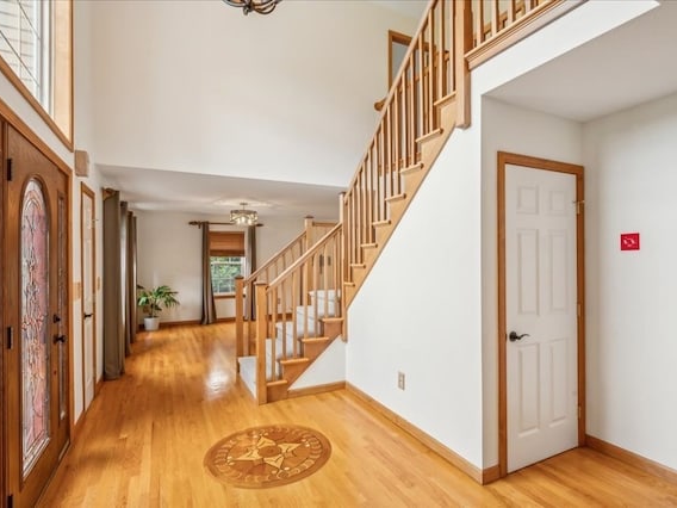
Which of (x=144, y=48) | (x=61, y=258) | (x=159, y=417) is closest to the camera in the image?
(x=61, y=258)

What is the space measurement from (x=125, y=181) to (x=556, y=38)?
15.0 ft

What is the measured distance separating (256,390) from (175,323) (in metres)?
5.03

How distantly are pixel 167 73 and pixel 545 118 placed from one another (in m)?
3.66

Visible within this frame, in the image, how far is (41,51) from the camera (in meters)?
2.63

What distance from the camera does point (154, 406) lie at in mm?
3573

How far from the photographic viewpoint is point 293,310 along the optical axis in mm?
3558

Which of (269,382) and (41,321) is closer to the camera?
(41,321)

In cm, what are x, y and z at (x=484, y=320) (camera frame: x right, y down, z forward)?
(89, 40, 222)

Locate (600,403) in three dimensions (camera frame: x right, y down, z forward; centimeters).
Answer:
(184, 105, 254)

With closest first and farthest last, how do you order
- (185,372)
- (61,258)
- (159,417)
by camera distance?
(61,258)
(159,417)
(185,372)

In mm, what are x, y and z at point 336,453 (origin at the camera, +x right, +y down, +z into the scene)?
(-9, 1412, 2639)

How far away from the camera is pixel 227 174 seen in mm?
4217

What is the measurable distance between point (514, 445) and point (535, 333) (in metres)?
0.73

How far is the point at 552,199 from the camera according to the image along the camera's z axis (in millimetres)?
2494

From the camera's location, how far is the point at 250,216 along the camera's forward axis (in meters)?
5.63

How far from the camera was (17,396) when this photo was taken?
1.85m

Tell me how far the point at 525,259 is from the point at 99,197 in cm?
423

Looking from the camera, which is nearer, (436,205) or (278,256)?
(436,205)

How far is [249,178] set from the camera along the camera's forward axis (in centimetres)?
434

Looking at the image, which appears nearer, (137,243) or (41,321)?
(41,321)

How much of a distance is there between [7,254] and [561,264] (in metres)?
3.15

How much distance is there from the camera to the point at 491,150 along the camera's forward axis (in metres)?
2.24
